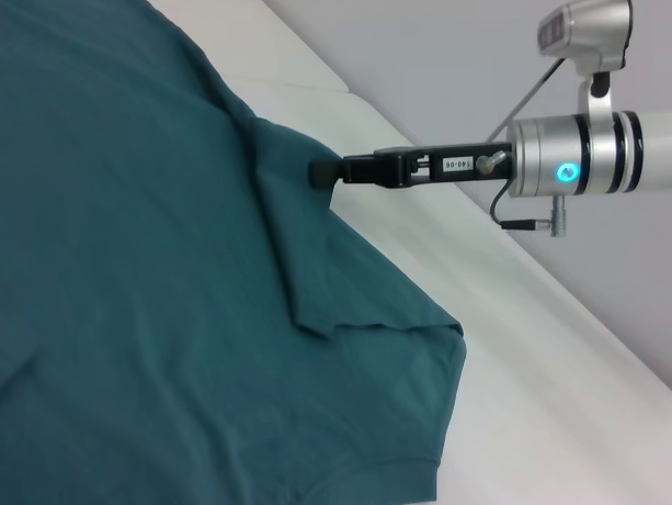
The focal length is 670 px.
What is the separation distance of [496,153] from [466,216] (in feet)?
1.079

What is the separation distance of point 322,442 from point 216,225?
158 millimetres

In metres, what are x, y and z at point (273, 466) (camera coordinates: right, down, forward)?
(-0.029, 0.097, 0.306)

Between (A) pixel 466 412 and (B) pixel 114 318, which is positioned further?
(A) pixel 466 412

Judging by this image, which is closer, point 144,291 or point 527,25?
point 144,291

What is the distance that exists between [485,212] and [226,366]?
0.570 meters

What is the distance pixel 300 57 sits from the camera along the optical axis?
845mm

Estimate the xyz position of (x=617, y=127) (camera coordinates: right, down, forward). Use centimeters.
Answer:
(18.1, -8.0, 43.6)

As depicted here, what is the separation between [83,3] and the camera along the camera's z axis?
54.6cm

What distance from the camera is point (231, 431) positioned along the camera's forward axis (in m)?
0.305

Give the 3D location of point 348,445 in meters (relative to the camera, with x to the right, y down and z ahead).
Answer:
(0.006, 0.100, 0.347)

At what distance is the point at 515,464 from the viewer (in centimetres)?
43.9

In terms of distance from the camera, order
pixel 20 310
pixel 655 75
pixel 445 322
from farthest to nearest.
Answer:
pixel 655 75 → pixel 445 322 → pixel 20 310

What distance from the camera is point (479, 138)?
83.0 cm

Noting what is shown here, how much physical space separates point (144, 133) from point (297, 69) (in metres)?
0.381

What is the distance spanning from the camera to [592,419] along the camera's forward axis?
56.8cm

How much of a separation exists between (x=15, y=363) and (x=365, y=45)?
0.718 metres

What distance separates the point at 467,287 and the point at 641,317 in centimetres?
28.1

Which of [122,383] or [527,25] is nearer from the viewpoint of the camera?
[122,383]

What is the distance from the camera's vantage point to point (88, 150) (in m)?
0.395

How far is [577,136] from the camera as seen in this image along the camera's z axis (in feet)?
1.444

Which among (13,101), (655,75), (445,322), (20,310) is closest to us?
(20,310)

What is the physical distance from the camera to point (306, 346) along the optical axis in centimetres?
38.8
